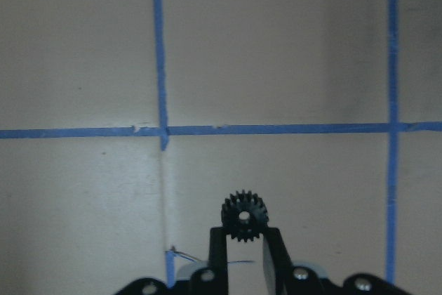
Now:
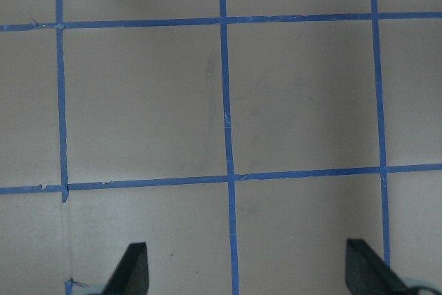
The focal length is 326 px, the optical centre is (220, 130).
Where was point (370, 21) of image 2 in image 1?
out of view
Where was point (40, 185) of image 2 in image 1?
[132, 127]
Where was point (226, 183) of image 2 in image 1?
[386, 134]
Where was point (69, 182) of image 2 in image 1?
[169, 124]
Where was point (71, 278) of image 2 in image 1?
[173, 247]
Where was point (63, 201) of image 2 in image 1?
[162, 148]
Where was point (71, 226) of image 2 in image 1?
[173, 182]
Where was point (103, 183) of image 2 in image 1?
[214, 128]
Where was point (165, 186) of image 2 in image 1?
[299, 135]
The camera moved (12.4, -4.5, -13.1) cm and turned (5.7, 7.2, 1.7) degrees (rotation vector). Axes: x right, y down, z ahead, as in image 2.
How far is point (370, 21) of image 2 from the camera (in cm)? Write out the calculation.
Same point in image 1: out of view, so can't triangulate
Depth by eye: about 50.9 cm
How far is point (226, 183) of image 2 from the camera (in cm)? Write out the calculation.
Same point in image 1: (386, 134)
Lens distortion: small
With the camera's turn undone = (386, 134) rotated by (-5.7, -7.2, -1.7) degrees = (338, 161)
Disparity in x = 338 - 226 = 112 px
Pixels from centre = 338 - 220 = 118 px
Depth = (focal length * move right - pixels from centre * move ahead) / disparity = (326 * 12.4 - 118 * (-13.1)) / 112 = (4042.4 - (-1545.8)) / 112 = 5588.2 / 112 = 49.9 cm
